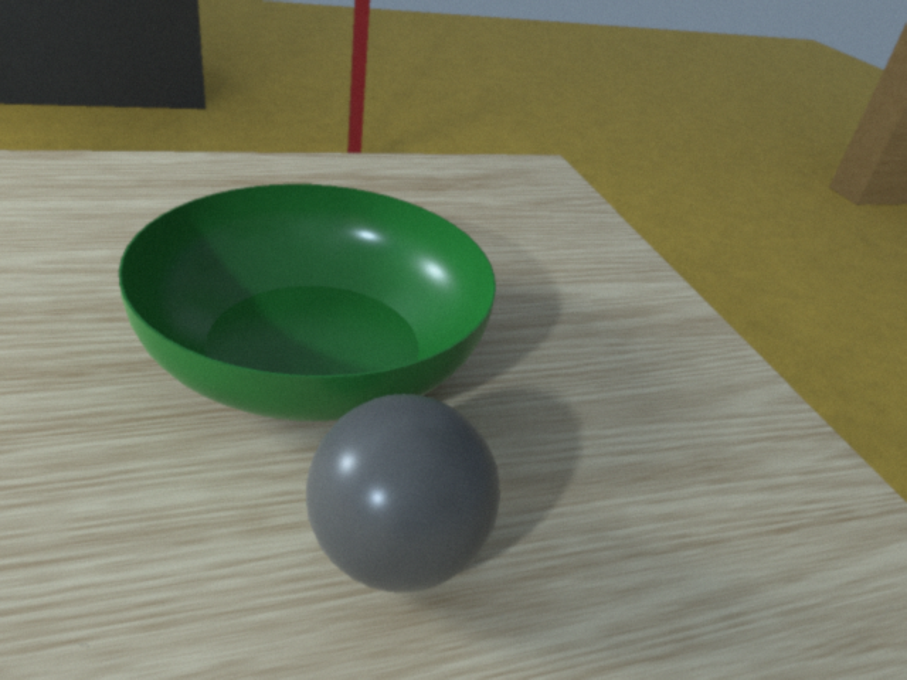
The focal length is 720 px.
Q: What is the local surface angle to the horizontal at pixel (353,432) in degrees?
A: ~36°
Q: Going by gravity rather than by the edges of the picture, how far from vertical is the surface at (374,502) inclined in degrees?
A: ~40°
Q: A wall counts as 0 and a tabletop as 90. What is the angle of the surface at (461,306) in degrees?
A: ~39°
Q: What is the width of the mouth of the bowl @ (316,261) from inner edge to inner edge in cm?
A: ~16.6 cm
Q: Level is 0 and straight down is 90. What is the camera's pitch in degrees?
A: ~36°
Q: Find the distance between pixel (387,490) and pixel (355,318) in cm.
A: ~17.8 cm
